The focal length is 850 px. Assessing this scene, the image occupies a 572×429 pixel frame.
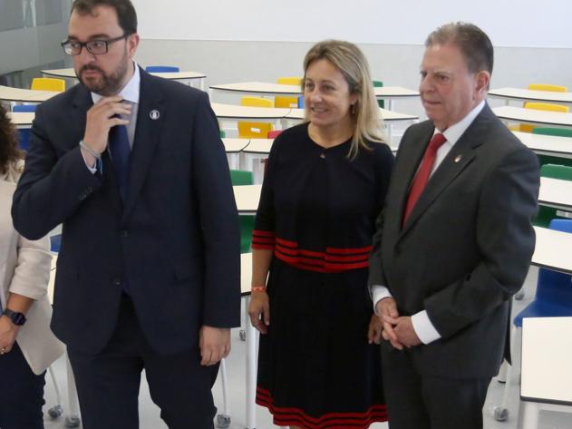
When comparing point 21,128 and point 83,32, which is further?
point 21,128

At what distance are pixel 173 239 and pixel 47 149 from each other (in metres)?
0.42

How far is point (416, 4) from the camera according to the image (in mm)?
10661

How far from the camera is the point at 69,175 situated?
6.95 feet

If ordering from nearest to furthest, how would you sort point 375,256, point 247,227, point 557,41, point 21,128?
point 375,256 < point 247,227 < point 21,128 < point 557,41

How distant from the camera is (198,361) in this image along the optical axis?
253 centimetres

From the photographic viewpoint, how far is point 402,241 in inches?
97.8

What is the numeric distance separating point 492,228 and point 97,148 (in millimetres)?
1045

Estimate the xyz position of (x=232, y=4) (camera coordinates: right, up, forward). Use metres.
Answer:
(-0.70, 2.70, 11.12)

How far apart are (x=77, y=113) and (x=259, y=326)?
1012 mm

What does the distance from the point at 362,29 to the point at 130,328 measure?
8.94 metres

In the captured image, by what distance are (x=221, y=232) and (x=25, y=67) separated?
8100mm

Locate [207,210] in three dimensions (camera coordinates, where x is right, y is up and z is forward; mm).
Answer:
(-221, 10, 2379)

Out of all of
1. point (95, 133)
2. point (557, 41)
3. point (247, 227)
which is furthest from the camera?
point (557, 41)

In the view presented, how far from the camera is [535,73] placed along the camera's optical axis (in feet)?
34.7

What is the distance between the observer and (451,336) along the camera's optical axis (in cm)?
242

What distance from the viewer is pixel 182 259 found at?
7.80 ft

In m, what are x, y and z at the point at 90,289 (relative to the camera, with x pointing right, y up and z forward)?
(-0.55, -0.21, 2.34)

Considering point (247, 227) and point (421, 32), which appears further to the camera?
point (421, 32)

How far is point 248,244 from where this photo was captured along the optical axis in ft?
15.4

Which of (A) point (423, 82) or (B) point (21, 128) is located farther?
(B) point (21, 128)

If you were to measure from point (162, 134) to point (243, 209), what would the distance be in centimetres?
206

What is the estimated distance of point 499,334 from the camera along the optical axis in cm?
248
